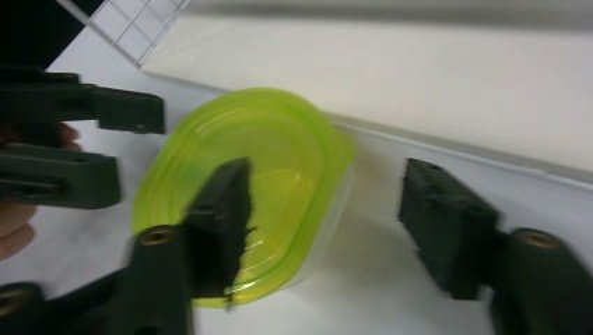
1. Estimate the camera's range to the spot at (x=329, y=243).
Estimated at 172 mm.
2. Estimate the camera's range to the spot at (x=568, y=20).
Estimated at 161 mm.
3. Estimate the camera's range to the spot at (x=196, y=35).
Estimated at 296 mm.
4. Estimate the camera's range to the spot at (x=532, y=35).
Estimated at 165 mm.
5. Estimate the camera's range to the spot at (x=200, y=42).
Estimated at 287 mm.
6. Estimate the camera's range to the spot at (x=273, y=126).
Estimated at 149 mm.
